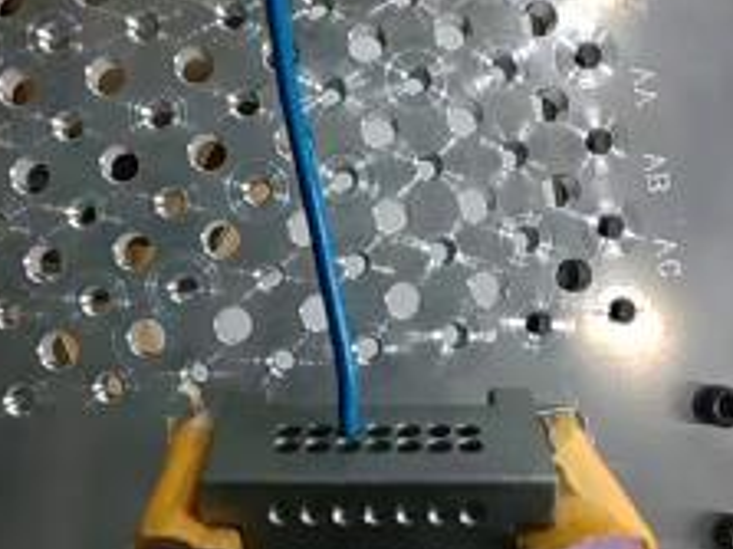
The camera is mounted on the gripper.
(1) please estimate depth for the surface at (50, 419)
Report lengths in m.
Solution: 0.224 m.
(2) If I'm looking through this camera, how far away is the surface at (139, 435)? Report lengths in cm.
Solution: 22.5 cm.
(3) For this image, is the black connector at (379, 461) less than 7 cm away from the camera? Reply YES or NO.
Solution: NO.
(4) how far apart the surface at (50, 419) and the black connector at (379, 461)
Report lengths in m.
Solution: 0.126 m.
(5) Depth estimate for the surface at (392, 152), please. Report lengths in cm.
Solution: 23.0 cm.
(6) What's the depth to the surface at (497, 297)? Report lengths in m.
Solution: 0.230 m.
